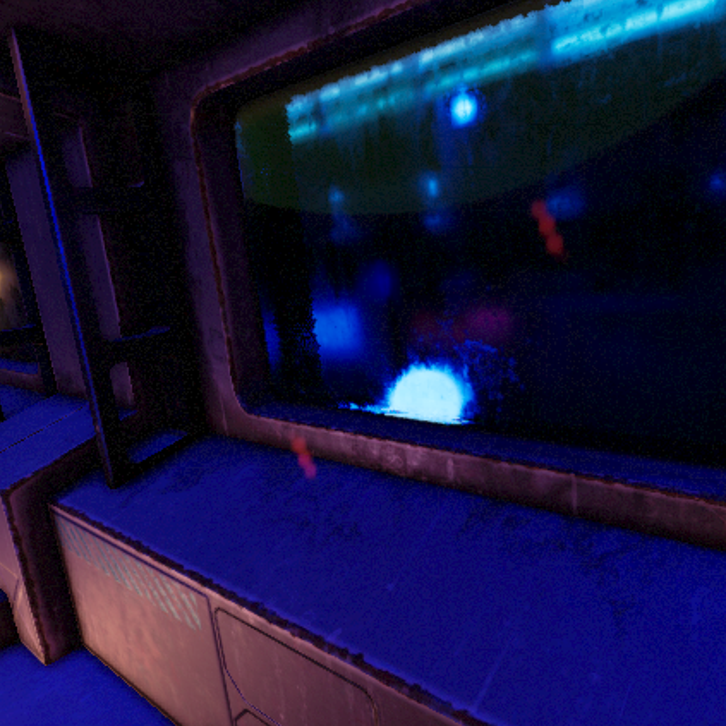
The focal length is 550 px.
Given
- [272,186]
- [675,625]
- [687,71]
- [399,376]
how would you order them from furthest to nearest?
1. [272,186]
2. [399,376]
3. [687,71]
4. [675,625]

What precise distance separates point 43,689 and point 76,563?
0.47 metres

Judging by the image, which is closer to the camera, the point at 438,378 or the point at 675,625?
the point at 675,625

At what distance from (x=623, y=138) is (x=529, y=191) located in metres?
0.26

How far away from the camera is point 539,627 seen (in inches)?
43.1

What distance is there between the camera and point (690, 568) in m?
1.10

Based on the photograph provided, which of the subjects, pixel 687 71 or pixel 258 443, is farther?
pixel 258 443

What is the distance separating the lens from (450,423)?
5.72 feet

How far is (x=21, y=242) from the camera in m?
3.11

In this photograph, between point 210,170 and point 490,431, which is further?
point 210,170

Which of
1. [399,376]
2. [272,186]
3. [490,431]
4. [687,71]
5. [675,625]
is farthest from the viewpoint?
[272,186]

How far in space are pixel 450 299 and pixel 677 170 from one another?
68 cm

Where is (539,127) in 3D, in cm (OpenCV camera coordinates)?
(45, -59, 134)

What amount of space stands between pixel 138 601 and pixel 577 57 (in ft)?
6.73

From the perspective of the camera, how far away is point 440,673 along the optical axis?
1078 millimetres

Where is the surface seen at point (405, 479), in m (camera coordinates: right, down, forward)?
(0.14, 0.36, 1.67)

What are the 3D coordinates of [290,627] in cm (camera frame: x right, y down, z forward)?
(-16, 62, 131)

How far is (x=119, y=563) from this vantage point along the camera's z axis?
6.30 ft

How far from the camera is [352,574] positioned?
1.39m

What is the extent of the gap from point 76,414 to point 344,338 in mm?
1504

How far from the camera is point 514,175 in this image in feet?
4.65

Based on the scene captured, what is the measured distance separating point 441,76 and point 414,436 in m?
1.03

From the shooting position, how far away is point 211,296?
2.15 metres
